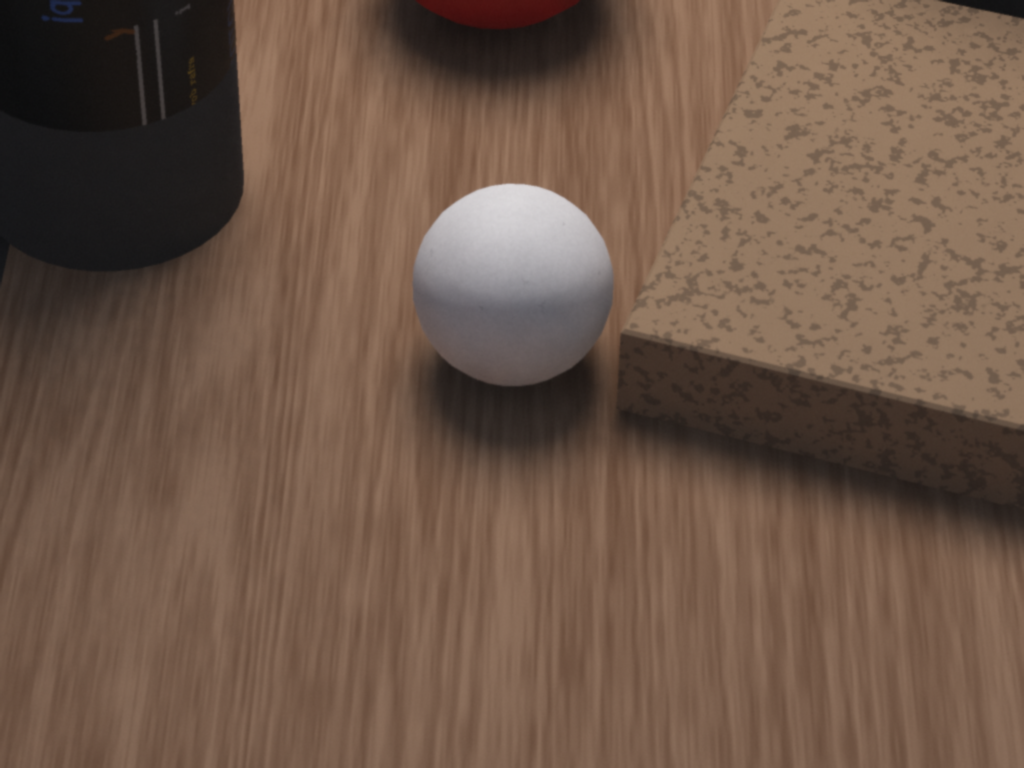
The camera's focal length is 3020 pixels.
Prompt: Pixel (70,46) — depth? Answer in millimetres. Say it as you would aloud.
Response: six hundred thirty-three millimetres

Prompt: Estimate the distance from the camera to the ball @ (513,285). Answer in millimetres. Say it as you would aloud.
Response: six hundred twenty-one millimetres

Prompt: How far does pixel (1018,120) lie from the point of view of this shot? Answer in millimetres. Say it as you would aloud.
Response: six hundred eighty-two millimetres

